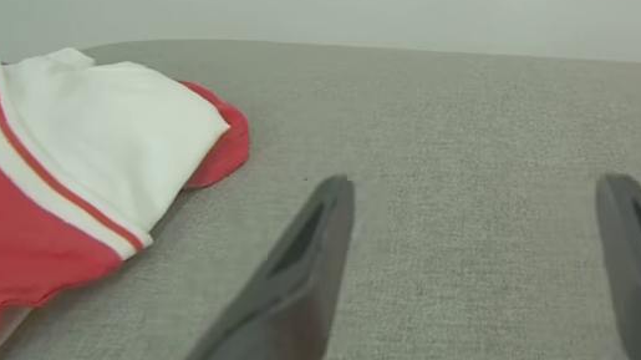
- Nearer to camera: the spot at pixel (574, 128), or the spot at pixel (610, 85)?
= spot at pixel (574, 128)
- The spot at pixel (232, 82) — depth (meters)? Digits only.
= 0.440
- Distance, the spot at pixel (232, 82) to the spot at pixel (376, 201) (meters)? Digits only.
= 0.184
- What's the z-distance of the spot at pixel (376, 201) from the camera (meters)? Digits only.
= 0.299
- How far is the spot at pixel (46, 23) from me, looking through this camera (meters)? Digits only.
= 0.757
